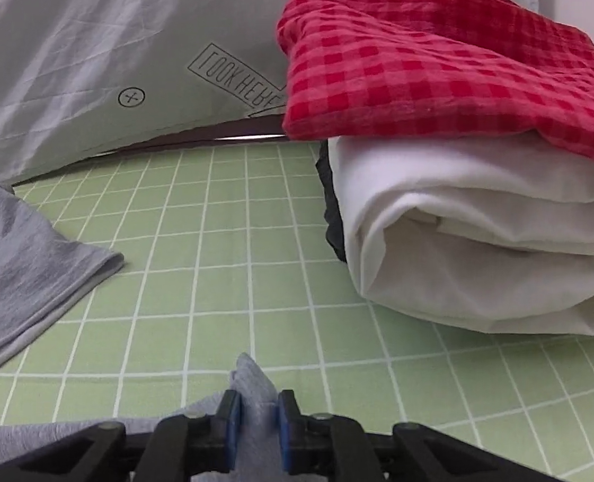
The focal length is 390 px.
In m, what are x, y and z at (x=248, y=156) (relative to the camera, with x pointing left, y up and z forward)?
(0.054, 0.097, 0.441)

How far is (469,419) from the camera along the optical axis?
18.1 centimetres

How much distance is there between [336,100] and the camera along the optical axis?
147mm

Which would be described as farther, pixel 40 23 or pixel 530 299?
pixel 40 23

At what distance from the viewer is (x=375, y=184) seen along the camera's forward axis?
144 millimetres

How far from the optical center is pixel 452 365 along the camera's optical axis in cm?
21.1

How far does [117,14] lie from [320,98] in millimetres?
320

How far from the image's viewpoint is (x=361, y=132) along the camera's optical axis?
15.0 cm

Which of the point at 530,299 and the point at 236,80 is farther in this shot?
the point at 236,80

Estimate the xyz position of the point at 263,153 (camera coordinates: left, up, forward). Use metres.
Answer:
(0.037, 0.102, 0.448)

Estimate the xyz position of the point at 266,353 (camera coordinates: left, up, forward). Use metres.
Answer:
(0.017, -0.064, 0.216)

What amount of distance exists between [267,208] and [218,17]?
0.207 meters

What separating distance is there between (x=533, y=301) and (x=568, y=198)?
0.191ft

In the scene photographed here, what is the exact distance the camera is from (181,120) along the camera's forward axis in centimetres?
42.4

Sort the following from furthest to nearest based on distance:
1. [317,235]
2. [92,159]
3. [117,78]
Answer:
[92,159]
[117,78]
[317,235]

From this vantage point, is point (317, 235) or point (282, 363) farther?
point (317, 235)

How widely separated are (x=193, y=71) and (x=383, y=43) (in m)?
0.284

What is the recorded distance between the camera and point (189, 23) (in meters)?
0.345

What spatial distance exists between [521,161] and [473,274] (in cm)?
6.3

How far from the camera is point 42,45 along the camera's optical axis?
343 millimetres

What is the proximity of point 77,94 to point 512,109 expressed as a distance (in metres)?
0.417

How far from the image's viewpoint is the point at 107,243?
303mm

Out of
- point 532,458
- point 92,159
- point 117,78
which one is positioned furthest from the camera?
point 92,159
